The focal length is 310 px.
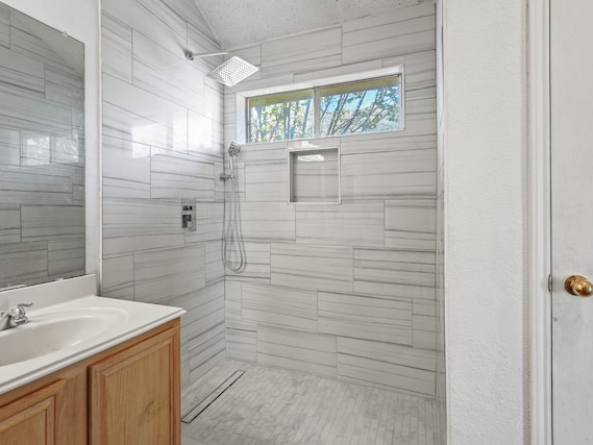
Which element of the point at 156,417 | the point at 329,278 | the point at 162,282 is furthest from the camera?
the point at 329,278

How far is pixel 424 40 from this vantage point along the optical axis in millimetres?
2120

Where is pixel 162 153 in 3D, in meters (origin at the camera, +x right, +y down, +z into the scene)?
(-0.89, -0.45, 2.00)

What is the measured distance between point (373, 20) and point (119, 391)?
2.61 metres

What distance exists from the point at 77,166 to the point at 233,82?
1285mm

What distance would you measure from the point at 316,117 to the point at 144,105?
128cm

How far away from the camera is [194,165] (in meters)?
2.30

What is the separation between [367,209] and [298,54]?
133 centimetres

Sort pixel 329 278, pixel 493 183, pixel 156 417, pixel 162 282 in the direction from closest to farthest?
pixel 493 183 < pixel 156 417 < pixel 162 282 < pixel 329 278

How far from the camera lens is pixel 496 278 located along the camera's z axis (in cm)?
104

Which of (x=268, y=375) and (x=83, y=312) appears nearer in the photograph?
(x=83, y=312)

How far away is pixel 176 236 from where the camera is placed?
2.13 m

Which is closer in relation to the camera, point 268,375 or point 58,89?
point 58,89

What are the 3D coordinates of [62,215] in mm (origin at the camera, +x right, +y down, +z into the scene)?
(-1136, -35, 1445)

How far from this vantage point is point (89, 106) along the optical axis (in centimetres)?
155

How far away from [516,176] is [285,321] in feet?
6.36

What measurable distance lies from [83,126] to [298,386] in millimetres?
2160

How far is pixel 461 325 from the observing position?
107 centimetres

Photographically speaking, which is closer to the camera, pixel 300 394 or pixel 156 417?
pixel 156 417

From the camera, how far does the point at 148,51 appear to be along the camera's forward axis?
1.90m

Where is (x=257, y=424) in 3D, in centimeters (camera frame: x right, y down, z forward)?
(-23, 121, 185)

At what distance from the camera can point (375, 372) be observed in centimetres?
228

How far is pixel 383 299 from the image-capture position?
2255 millimetres
